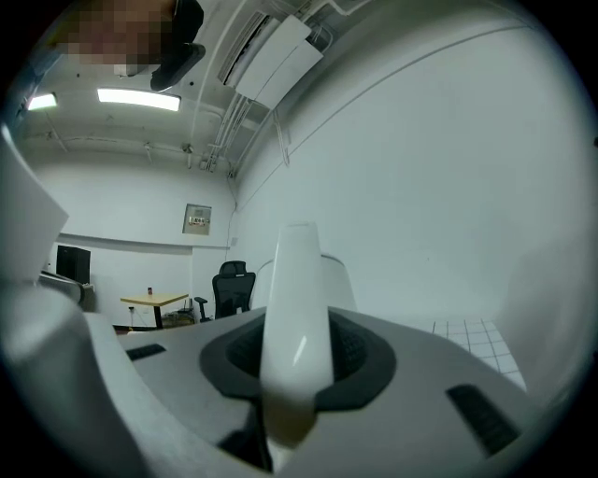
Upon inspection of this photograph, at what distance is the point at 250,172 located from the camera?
200.2 cm

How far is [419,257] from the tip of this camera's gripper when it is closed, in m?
0.59

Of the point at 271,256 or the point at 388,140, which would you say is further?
the point at 271,256

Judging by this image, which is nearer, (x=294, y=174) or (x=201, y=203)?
(x=294, y=174)

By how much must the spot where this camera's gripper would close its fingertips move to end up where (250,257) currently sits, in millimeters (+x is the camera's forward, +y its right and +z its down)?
(1618, -647, 194)

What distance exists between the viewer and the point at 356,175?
70.5 centimetres

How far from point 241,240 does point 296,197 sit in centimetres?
134.7

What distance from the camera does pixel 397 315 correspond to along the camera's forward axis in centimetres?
50.2

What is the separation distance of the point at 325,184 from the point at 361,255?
49.8cm

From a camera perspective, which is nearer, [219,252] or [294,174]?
[294,174]

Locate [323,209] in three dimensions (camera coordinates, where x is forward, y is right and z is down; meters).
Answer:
(0.875, 0.134, -0.178)

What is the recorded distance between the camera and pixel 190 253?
195.2cm

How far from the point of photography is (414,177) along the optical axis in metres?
0.49

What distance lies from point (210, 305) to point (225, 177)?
7.692ft

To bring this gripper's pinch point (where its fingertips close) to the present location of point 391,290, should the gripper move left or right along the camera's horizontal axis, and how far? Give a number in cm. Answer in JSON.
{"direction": "right", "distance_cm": 39.7}

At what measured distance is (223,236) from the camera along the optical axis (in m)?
2.29

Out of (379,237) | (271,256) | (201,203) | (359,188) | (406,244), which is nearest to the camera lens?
(406,244)

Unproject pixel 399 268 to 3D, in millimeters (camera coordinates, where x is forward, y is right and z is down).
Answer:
(525, 410, 130)

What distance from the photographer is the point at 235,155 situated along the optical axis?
83.98 inches

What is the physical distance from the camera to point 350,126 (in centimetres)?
72.7

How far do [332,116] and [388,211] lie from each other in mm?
839

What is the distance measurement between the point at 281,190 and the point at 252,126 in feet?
4.34

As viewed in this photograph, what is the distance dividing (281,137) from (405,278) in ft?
5.17

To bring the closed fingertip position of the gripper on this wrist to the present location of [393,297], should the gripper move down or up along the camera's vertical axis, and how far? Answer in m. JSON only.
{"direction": "down", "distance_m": 0.207}

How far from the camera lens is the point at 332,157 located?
0.84 m

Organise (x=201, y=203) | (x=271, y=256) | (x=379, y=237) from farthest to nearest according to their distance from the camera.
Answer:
(x=201, y=203), (x=271, y=256), (x=379, y=237)

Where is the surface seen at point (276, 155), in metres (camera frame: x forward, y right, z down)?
(1.428, -0.293, -0.915)
